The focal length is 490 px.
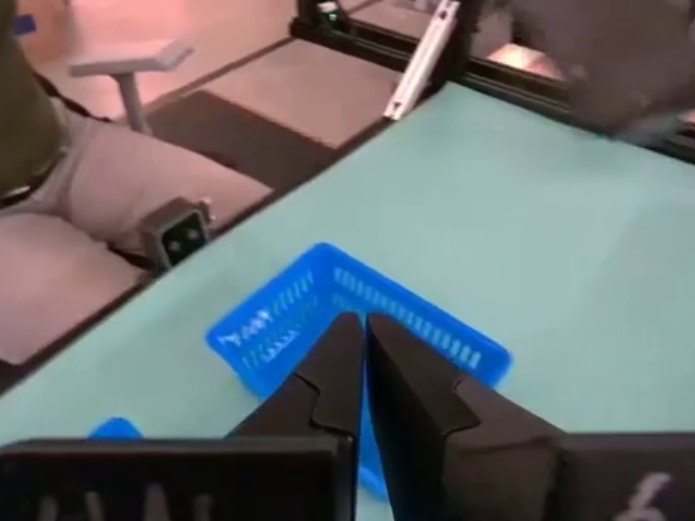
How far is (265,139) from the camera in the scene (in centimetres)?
210.9

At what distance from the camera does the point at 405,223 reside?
46.1cm

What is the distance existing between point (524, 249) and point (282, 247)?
8.53 inches

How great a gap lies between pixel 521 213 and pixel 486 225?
0.140ft

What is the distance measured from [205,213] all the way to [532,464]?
0.405 metres

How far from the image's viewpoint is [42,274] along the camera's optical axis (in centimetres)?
67.6

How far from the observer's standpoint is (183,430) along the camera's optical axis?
1.025ft

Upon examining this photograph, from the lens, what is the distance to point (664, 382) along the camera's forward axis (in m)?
0.353

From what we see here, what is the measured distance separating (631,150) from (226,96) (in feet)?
7.091

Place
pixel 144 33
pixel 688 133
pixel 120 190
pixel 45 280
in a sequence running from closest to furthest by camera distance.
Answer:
pixel 688 133, pixel 45 280, pixel 120 190, pixel 144 33

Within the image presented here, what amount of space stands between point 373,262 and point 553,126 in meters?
0.322

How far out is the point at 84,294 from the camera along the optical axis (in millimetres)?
673

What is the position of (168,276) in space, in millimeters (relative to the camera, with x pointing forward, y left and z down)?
(402, 150, 13)

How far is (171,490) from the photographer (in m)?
0.034

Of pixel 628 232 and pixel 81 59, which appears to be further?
pixel 81 59

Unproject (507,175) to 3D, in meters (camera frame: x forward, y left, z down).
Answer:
(0.520, -0.167, -0.089)

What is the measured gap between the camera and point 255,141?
2.097 meters

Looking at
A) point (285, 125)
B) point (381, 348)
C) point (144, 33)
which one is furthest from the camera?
point (144, 33)

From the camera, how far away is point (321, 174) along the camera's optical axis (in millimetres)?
511

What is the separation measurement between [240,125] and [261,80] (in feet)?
1.546

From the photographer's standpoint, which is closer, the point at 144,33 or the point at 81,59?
the point at 81,59

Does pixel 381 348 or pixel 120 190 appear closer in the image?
pixel 381 348

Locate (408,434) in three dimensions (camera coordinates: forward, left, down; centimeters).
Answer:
(7.1, -0.9, 2.5)
